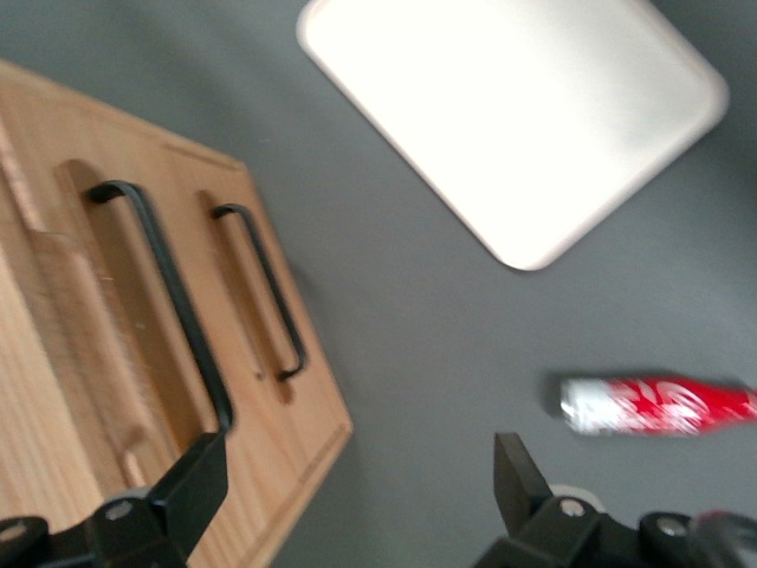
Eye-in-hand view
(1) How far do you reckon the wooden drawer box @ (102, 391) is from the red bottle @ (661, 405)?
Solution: In the real scene, the wooden drawer box @ (102, 391) and the red bottle @ (661, 405) are separated by 47.1 centimetres, point to point.
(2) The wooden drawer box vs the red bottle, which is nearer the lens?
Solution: When the wooden drawer box and the red bottle are compared by distance to the camera, the closer is the wooden drawer box.
